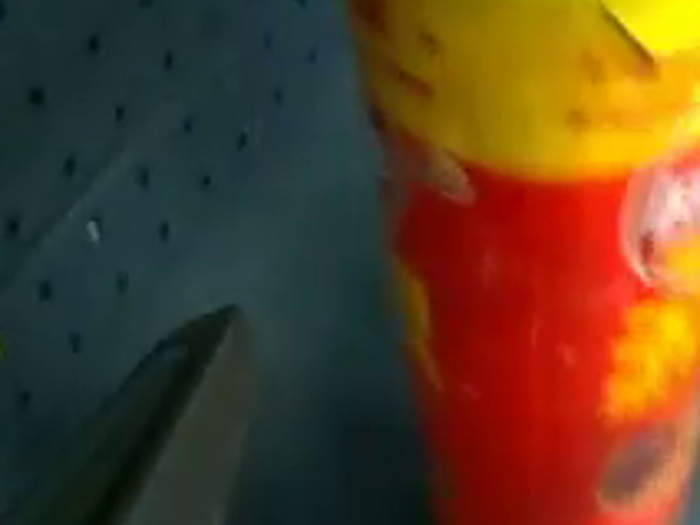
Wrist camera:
<question>Depth ordering question: the spot at pixel (160, 110) in front of the spot at pixel (671, 146) relative to the camera? (yes/no)</question>
<answer>no</answer>
<question>Find the depth of the spot at pixel (160, 74).</question>
<answer>Measured from the camera, the spot at pixel (160, 74) is 380 mm away.</answer>
<question>Relative to the camera, is the spot at pixel (239, 1) nearer than the spot at pixel (437, 361)? (yes/no)</question>
<answer>no</answer>
<question>Is the spot at pixel (539, 335) less than 100 mm out from the lens? (yes/no)</question>
<answer>no</answer>
<question>From where this photo was taken, how far away is the spot at pixel (31, 176)?</question>
<answer>The spot at pixel (31, 176) is at a depth of 339 mm.</answer>
